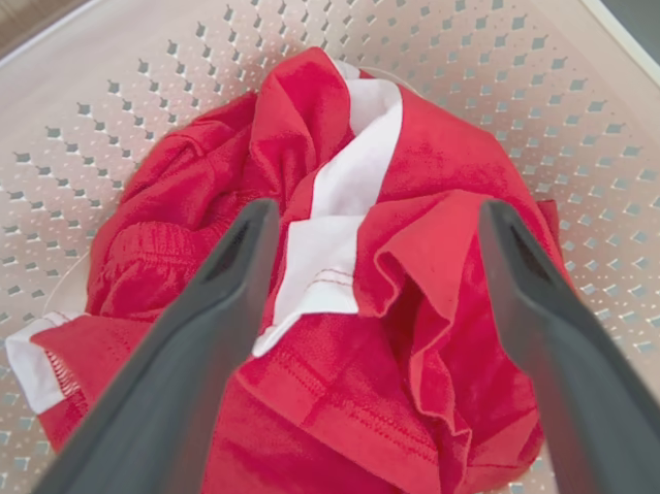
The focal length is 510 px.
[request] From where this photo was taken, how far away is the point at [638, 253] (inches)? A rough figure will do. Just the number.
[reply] 7
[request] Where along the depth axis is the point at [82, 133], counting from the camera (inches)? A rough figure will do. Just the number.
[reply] 7
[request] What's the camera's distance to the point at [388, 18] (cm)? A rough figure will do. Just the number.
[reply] 20
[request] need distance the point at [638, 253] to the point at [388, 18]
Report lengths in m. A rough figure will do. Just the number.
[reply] 0.14
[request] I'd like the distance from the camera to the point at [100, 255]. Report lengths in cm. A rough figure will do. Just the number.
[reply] 19
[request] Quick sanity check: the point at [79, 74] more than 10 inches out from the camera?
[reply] No
